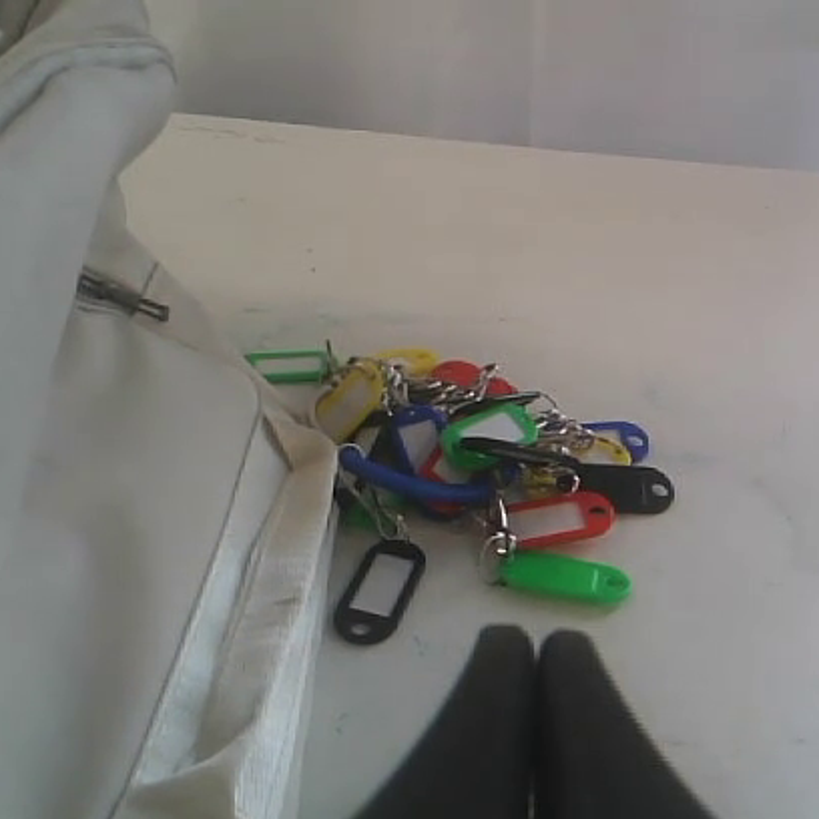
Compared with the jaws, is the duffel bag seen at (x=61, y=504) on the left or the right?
left
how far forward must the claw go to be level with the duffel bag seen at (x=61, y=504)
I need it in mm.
approx. 148 millimetres
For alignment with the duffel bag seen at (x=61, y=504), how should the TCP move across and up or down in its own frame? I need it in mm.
left: 128 millimetres; down: 39 millimetres
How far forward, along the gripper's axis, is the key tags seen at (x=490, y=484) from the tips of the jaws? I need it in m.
approx. 0.243 metres
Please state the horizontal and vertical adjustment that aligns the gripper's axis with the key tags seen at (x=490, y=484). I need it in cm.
left: 1.5 centimetres; down: 7.5 centimetres
